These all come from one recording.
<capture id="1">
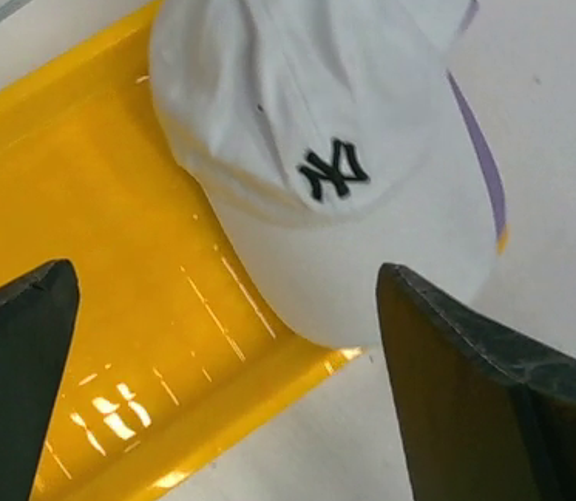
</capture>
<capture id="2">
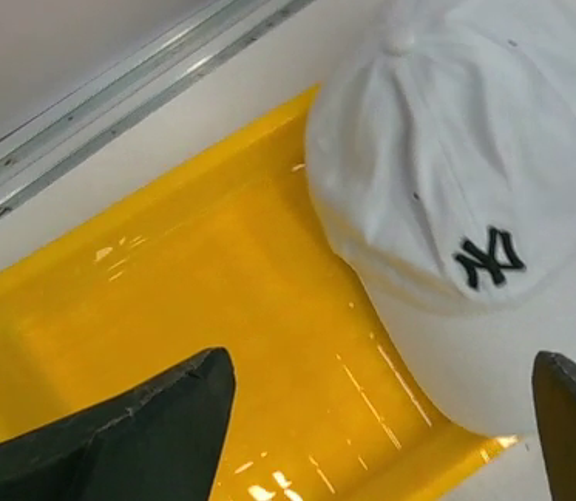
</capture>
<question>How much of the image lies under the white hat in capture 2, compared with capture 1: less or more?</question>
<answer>less</answer>
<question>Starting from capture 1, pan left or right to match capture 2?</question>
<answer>left</answer>
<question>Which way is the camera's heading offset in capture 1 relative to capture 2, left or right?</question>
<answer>right</answer>
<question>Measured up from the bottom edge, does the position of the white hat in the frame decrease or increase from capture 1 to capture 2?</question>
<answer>decrease</answer>
